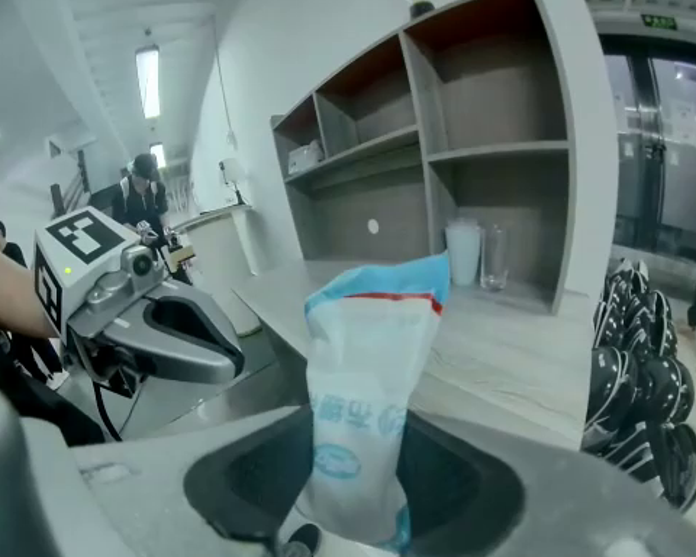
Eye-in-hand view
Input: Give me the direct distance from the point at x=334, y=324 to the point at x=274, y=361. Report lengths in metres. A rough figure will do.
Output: Around 1.04 metres, point to point.
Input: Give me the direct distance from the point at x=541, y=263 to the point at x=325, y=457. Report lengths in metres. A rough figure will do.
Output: Around 0.53 metres, point to point.
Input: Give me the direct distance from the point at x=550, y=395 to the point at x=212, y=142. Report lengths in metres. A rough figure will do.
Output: Around 2.85 metres, point to point.
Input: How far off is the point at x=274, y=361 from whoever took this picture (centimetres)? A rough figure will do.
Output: The camera is 101 centimetres from the point at x=274, y=361.
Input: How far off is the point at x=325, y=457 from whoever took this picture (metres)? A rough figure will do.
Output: Close to 0.09 metres.
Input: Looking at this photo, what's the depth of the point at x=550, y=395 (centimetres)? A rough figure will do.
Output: 17 centimetres or so.
